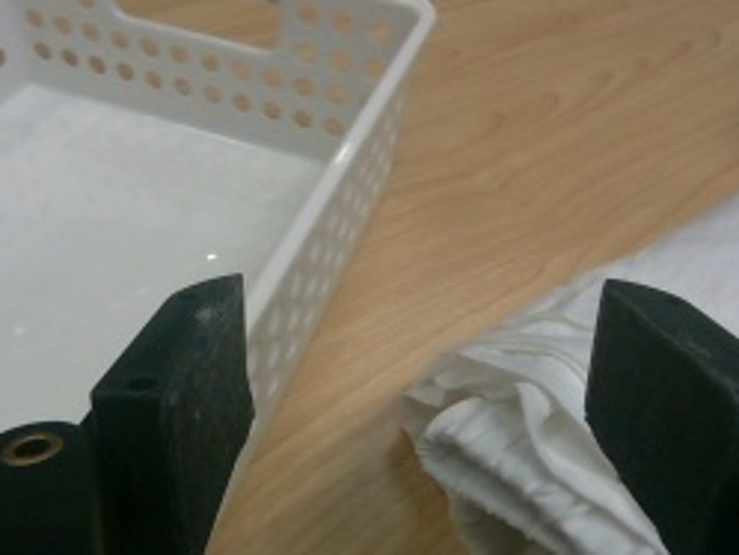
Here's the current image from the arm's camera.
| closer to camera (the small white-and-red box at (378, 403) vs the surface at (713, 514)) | small white-and-red box not found |
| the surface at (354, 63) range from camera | 27.1 cm |
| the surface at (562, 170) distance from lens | 32.3 cm |
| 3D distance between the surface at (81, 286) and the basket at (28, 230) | 4.1 cm |
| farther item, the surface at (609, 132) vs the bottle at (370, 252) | no bottle in this image |
